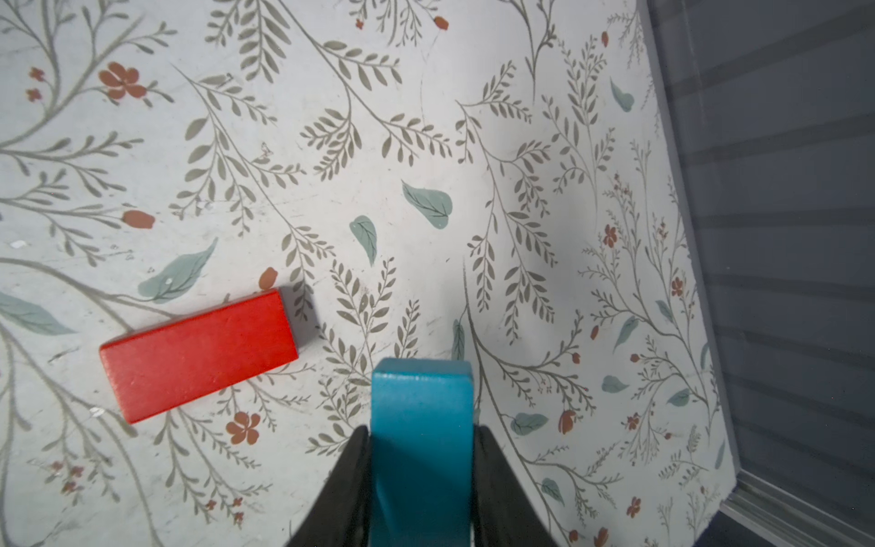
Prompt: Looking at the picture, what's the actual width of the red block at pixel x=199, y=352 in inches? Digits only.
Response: 1.1

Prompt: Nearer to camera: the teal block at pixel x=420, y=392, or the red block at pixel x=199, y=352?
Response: teal block

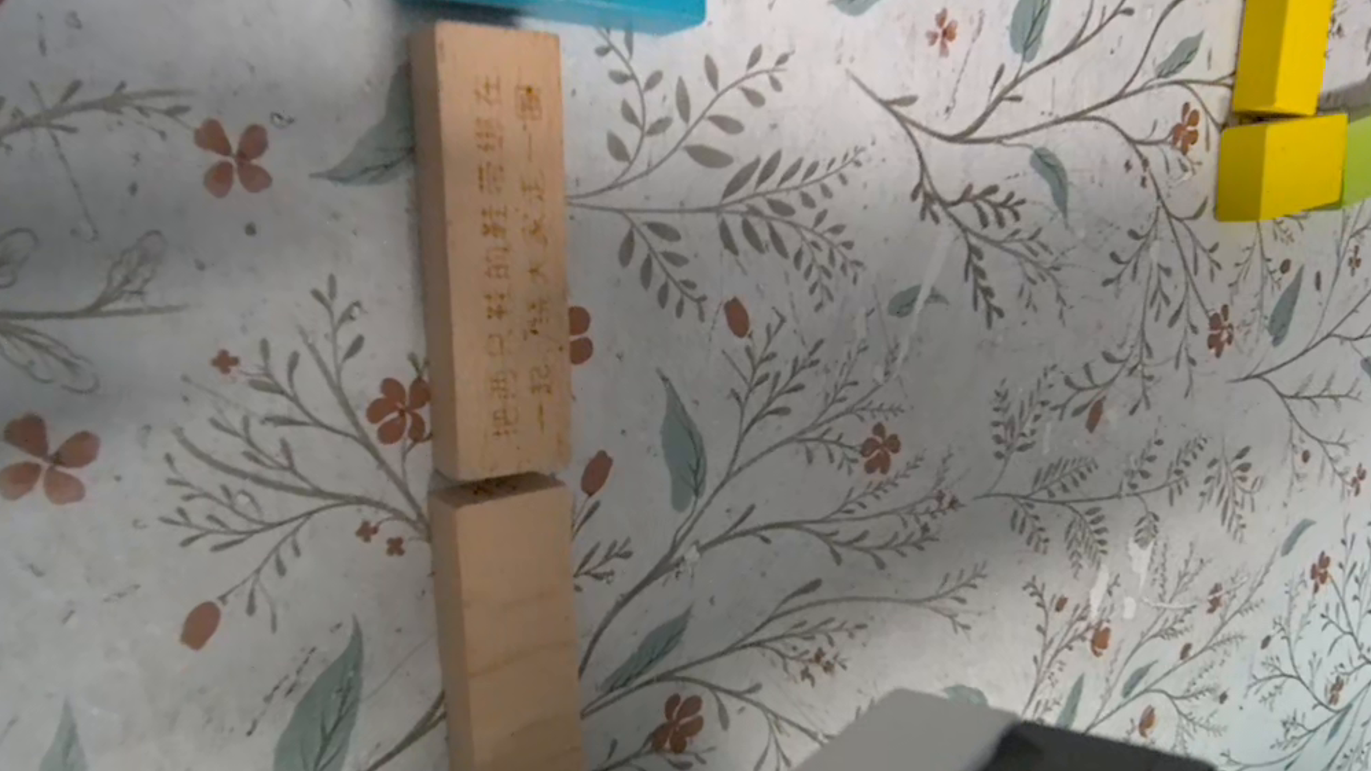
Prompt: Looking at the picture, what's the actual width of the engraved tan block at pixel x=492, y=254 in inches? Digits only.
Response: 1.0

